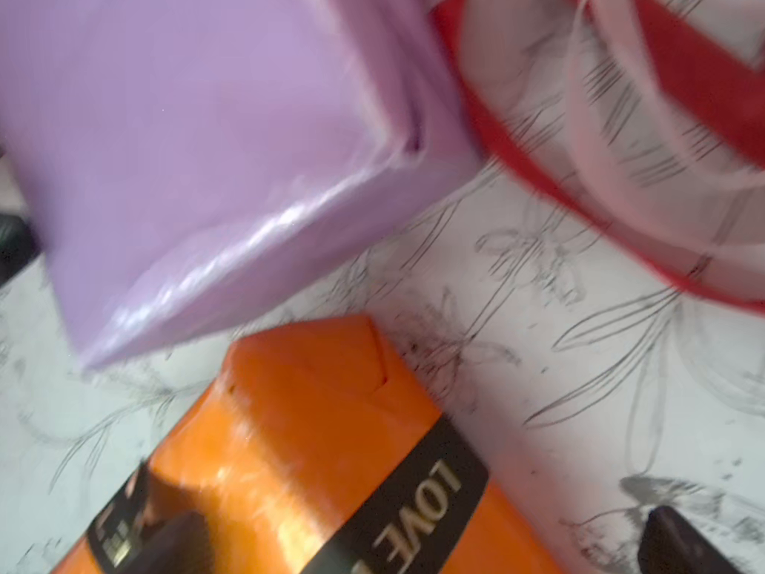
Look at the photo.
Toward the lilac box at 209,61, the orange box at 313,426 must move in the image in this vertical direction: up.
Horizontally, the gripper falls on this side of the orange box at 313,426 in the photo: right
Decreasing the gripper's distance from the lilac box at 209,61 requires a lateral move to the left.
